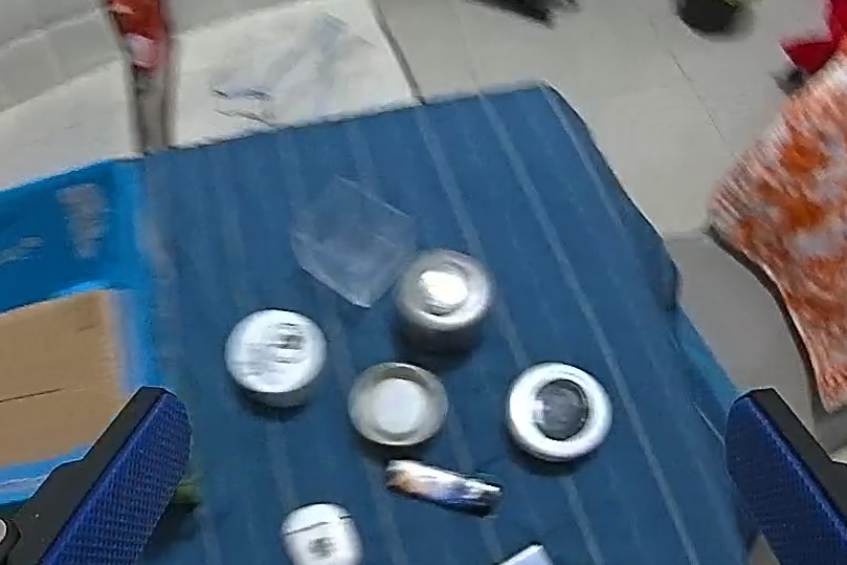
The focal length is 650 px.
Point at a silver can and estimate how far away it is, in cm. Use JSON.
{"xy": [444, 299], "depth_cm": 47.5}
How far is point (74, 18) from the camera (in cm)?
103.2
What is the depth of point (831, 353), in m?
0.72
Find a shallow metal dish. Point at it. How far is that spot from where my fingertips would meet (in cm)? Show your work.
Where the fingertips would meet: pixel (467, 385), depth ≈ 12.9 cm
Shallow metal dish: pixel (397, 404), depth ≈ 45.5 cm
Forward = object depth - fingertip depth = 45.5 - 12.9 = 32.6 cm
Right of the fingertips ≈ -4.8 cm
Down from the fingertips ≈ 10.6 cm
Distance = √(forward² + right² + down²) = √(32.6² + (-4.8)² + 10.6²) = 34.6 cm
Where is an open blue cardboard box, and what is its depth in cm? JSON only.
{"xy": [23, 388], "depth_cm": 45.2}
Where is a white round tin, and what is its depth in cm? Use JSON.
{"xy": [274, 353], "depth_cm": 45.7}
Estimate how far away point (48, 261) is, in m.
0.49
